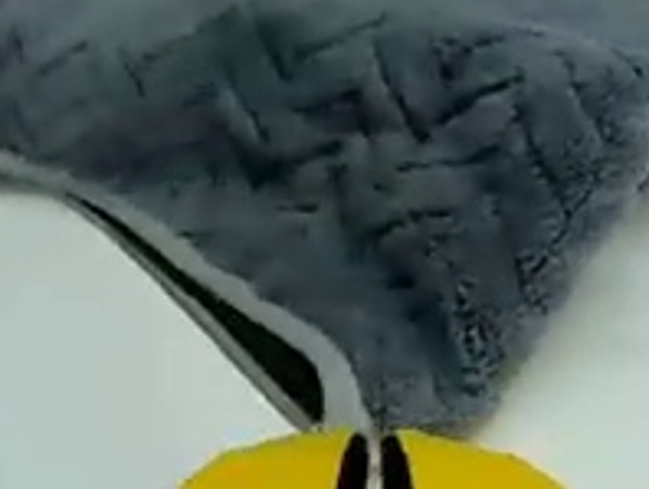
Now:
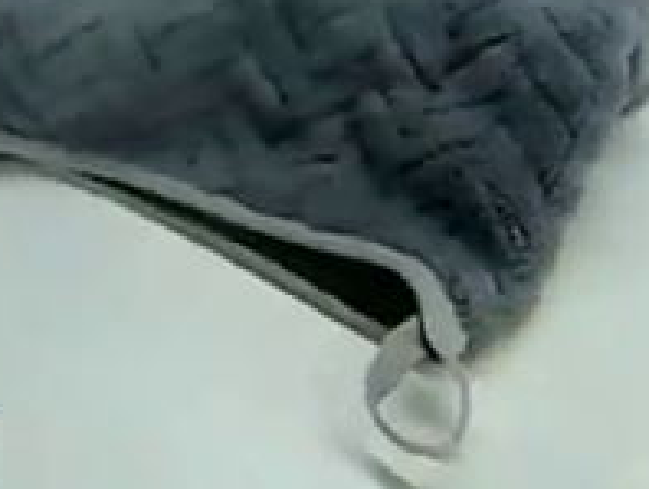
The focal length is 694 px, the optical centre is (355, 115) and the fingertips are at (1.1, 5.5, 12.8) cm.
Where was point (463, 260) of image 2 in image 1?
[405, 358]
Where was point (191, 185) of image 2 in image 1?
[164, 225]
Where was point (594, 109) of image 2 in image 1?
[599, 188]
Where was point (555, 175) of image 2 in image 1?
[536, 265]
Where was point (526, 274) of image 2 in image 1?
[475, 384]
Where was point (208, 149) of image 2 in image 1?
[196, 183]
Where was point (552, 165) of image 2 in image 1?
[533, 253]
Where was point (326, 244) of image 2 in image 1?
[261, 315]
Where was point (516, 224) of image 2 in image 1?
[475, 323]
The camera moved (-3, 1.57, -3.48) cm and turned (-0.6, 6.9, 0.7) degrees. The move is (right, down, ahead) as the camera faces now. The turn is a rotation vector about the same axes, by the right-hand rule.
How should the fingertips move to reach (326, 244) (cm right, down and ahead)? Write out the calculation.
Same point in image 1: (261, 315)
Lens distortion: small
Without the rotation = (261, 315) rotated by (0.6, -6.9, -0.7) degrees = (177, 313)
Disparity in x = 177 - 326 = -149 px
Pixels from centre = 177 - 355 = -178 px
Depth = (focal length * move right - pixels from centre * move ahead) / disparity = (694 * (-3) - (-178) * (-3.48)) / (-149) = (-2082 - 619.44) / (-149) = -2701.44 / (-149) = 18.1 cm
Right of the camera = (x - centre x) * depth / focal length = (326 - 355) * 18.1 / 694 = -0.8 cm
Down from the camera = (y - centre y) * depth / focal length = (244 - 115) * 18.1 / 694 = 3.4 cm
Offset = (right, down, depth) - fingertips = (-0.8, 3.4, 18.1) - (1.1, 5.5, 12.8) = (-1.9, -2.1, 5.3) cm
Would closing now pinch that exact spot? no
